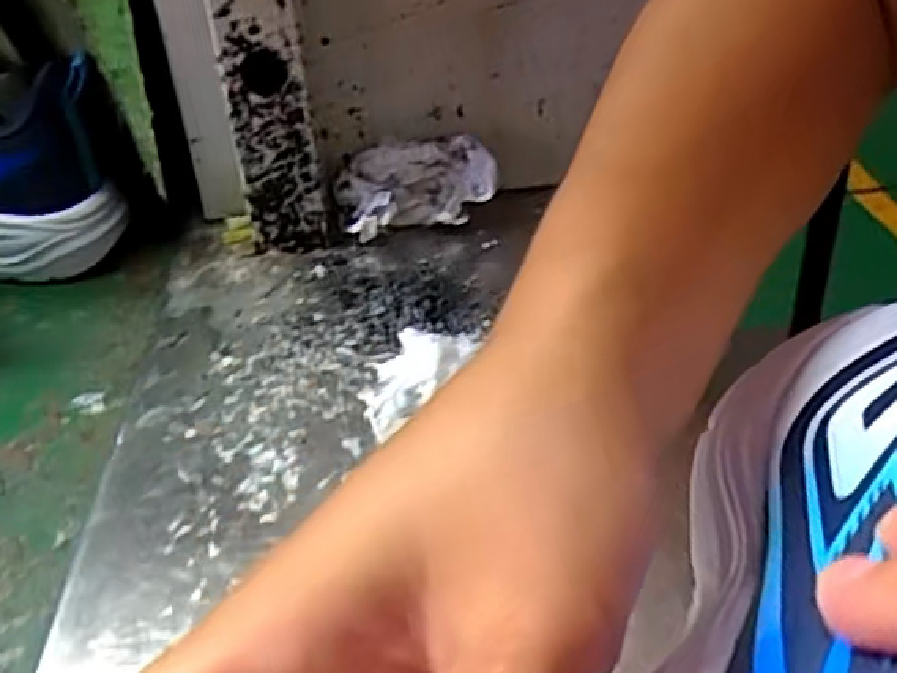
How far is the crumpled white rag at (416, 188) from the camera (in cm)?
47.6
